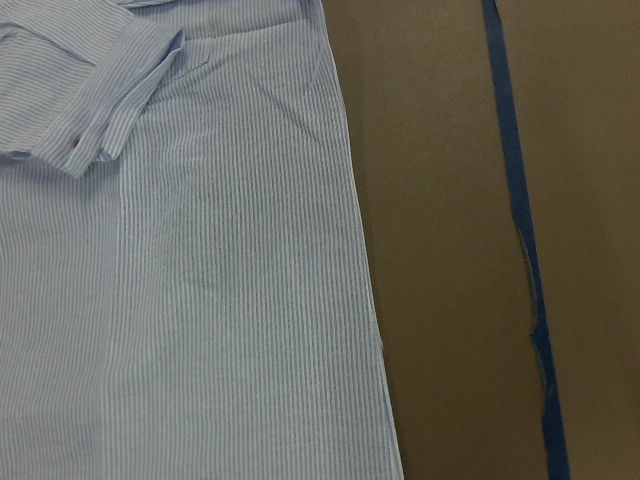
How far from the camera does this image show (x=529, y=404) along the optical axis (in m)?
0.23

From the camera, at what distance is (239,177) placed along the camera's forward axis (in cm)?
27.8

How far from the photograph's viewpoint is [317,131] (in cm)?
27.6

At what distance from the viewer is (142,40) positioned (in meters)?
0.30

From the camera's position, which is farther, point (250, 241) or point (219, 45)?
point (219, 45)

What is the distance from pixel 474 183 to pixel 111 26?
254 millimetres

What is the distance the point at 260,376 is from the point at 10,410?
0.15 meters

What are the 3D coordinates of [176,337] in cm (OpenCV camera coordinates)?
(-8.2, 5.6, 26.3)

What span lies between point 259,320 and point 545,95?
206mm

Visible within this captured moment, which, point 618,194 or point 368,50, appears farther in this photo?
point 368,50

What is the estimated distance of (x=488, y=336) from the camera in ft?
0.79

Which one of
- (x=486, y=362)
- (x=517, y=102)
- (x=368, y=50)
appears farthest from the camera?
(x=368, y=50)

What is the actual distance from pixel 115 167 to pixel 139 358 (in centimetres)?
11.9

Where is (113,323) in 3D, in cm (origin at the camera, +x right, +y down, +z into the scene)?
(-12.1, 4.9, 26.9)

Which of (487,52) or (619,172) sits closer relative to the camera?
(619,172)

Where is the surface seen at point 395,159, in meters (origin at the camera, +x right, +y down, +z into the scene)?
(0.043, -0.046, 0.268)

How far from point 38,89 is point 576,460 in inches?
14.65

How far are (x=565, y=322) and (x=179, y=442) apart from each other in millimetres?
212

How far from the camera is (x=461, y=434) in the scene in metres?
0.23

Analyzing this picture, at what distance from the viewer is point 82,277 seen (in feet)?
0.92

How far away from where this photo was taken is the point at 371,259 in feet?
0.85

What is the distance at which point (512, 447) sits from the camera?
0.23 m

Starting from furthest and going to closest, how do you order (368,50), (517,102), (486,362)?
(368,50), (517,102), (486,362)
